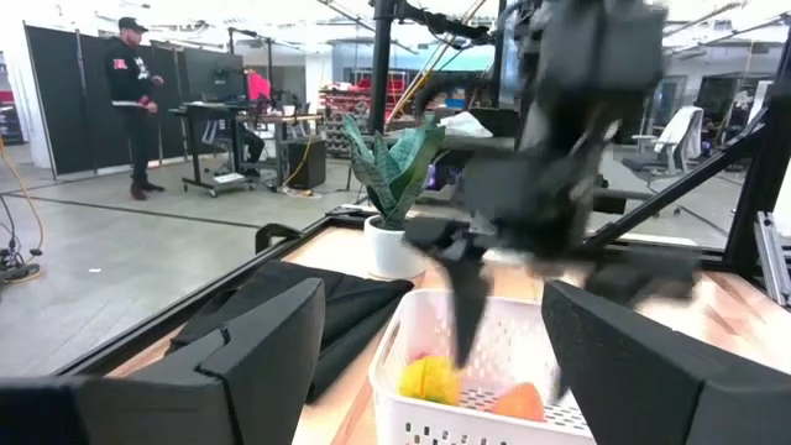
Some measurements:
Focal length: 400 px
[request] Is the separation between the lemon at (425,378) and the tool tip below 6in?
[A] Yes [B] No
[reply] [B] No
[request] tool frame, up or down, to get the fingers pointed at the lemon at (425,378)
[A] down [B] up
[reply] [A] down
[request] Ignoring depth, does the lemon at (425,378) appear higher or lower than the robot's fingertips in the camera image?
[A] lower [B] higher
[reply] [A] lower
